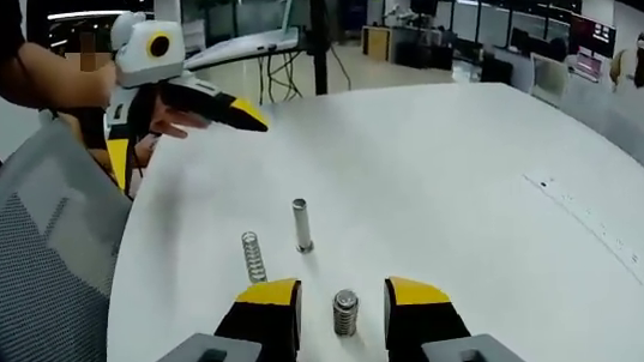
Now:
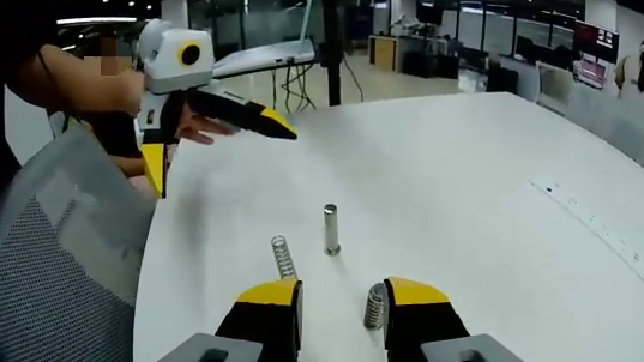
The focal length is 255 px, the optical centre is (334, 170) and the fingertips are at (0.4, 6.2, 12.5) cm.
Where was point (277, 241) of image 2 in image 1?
[248, 237]
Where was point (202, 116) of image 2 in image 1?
[175, 110]
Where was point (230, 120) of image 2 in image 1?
[202, 112]
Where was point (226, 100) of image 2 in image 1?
[197, 91]
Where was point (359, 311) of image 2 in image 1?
[332, 314]
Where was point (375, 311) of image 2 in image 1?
[346, 316]
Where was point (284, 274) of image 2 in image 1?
[252, 272]
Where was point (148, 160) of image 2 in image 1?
[111, 156]
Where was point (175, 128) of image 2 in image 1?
[148, 122]
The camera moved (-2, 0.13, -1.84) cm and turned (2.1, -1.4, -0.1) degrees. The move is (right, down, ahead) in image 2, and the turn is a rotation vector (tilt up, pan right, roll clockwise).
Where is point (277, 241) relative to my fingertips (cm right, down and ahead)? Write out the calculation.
Match in image 1: (248, 237)
Lens distortion: too large to triangulate
Depth: about 25.5 cm
Right of the camera: about -5.9 cm
Down from the camera: about 7.5 cm
Offset = (right, down, depth) - fingertips = (-5.9, 7.5, 25.5) - (0.4, 6.2, 12.5) = (-6.3, 1.3, 13.0) cm
Would closing now pinch that exact spot? no
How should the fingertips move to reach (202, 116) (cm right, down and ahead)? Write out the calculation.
Match in image 1: (175, 110)
Lens distortion: too large to triangulate
Depth: about 28.0 cm
Right of the camera: about -16.3 cm
Down from the camera: about -6.7 cm
Offset = (right, down, depth) - fingertips = (-16.3, -6.7, 28.0) - (0.4, 6.2, 12.5) = (-16.7, -12.9, 15.5) cm
Would closing now pinch that exact spot? no
